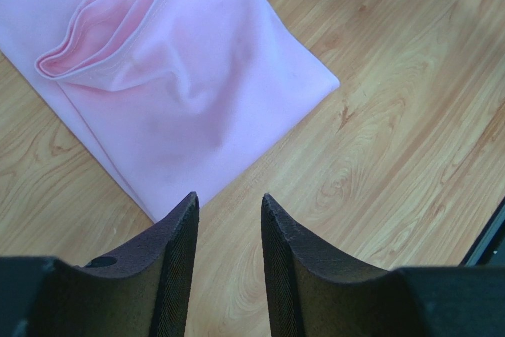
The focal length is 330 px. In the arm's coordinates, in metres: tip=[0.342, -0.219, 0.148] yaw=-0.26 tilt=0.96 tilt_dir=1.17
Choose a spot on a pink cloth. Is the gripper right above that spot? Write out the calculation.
Pink cloth: at (165, 62)
Going straight down, the gripper lands at: (199, 193)
Error right in the picture ≈ -0.032 m
Error up in the picture ≈ 0.106 m
Picture right, in the arm's axes = (cos(yaw), sin(yaw)) = (cos(-0.26), sin(-0.26)) = (0.966, -0.257)
Picture up, in the arm's axes = (-sin(yaw), cos(yaw)) = (0.257, 0.966)
Move = error right × picture right + error up × picture up = -0.032 × (0.966, -0.257) + 0.106 × (0.257, 0.966) = (-0.004, 0.111) m
Target = tip + move = (0.342, -0.219) + (-0.004, 0.111) = (0.338, -0.108) m
Distance to move = √((-0.004)² + 0.111²) = 0.111 m
Lined up (within 0.02 m)? 0.111 ≥ 0.02, so no
